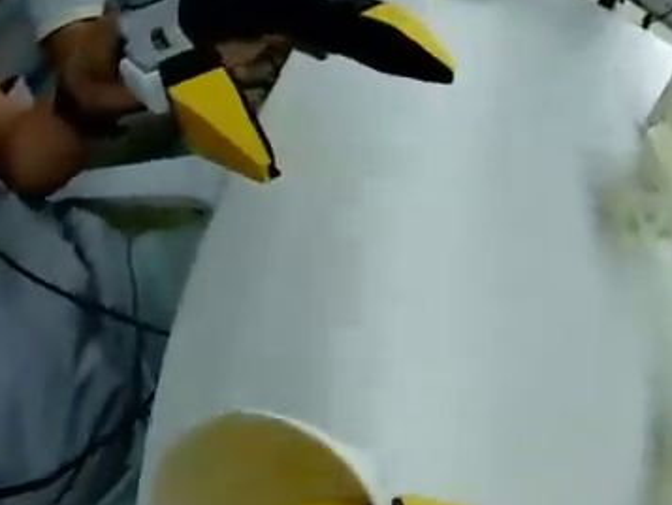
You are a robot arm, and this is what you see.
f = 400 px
In three-dimensional space, how far apart are the spot at pixel x=667, y=389 and the spot at pixel x=590, y=208?

approx. 5.8 inches

What distance separates the spot at pixel x=302, y=232 from the spot at pixel x=605, y=200?

approx. 9.2 inches

What is the distance between the camera and the spot at pixel x=590, y=208?

approx. 10.1 inches

